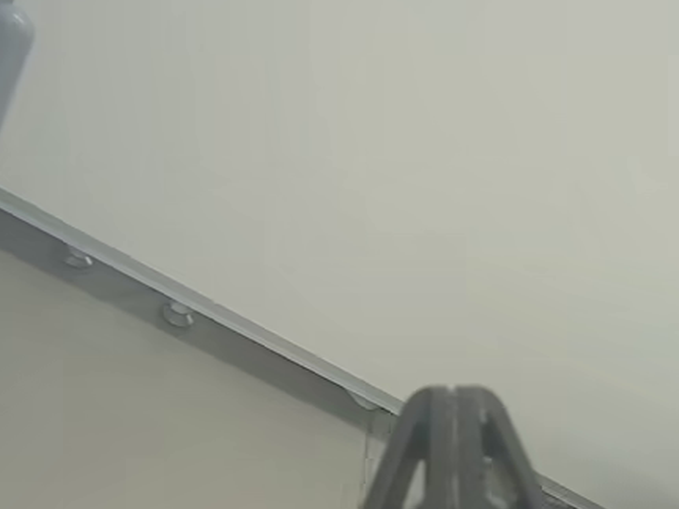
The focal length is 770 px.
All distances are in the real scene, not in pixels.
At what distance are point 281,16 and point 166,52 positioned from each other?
0.103 metres

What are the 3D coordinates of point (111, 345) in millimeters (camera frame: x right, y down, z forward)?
(-225, 94, 809)

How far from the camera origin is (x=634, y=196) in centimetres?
70.6

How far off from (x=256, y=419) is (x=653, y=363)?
1.432 ft

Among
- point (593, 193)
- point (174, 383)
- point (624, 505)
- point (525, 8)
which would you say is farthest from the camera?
point (624, 505)

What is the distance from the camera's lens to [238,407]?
32.76 inches

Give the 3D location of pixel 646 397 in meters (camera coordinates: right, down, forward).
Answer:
(0.349, 0.161, 0.825)

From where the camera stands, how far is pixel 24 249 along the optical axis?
0.851 meters

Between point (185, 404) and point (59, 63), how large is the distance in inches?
12.99

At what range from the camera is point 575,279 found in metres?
0.758

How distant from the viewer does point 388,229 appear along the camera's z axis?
0.751 m

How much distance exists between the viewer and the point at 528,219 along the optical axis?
729 mm

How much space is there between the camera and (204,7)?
2.196ft

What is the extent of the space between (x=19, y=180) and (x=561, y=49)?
0.503 metres

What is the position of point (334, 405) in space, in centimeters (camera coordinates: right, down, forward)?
(-0.5, 18.1, 92.2)

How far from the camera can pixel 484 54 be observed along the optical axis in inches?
25.99

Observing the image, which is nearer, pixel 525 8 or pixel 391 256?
pixel 525 8

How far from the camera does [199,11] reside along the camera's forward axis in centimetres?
67.2

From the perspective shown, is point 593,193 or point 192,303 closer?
point 593,193

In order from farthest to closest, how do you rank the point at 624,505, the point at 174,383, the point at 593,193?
the point at 624,505
the point at 174,383
the point at 593,193

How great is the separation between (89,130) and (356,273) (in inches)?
10.63

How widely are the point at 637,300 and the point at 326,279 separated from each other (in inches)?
12.57
